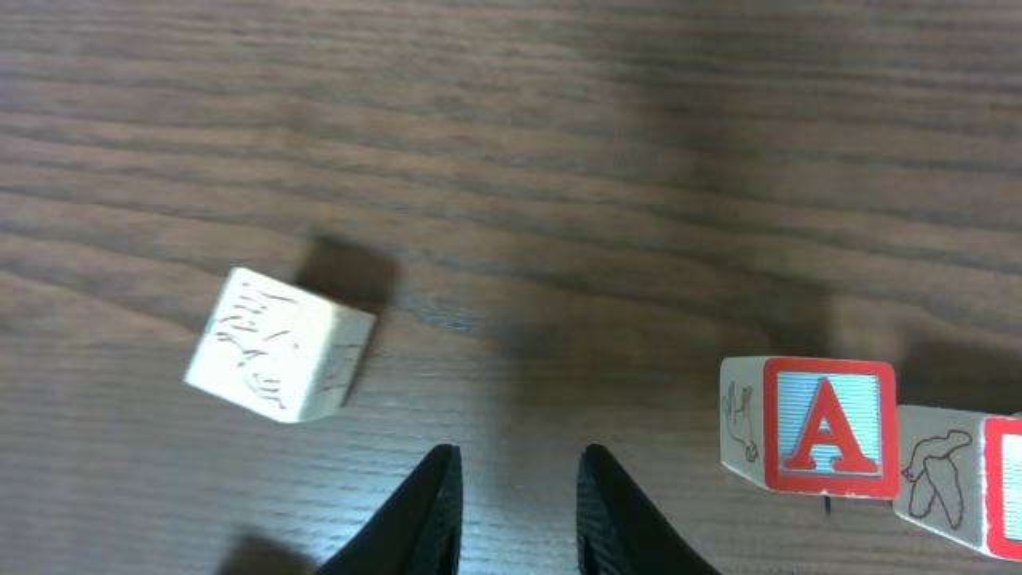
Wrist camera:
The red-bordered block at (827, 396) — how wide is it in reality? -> Somewhere near 29 millimeters.
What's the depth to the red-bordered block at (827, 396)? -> 116 millimeters or so.
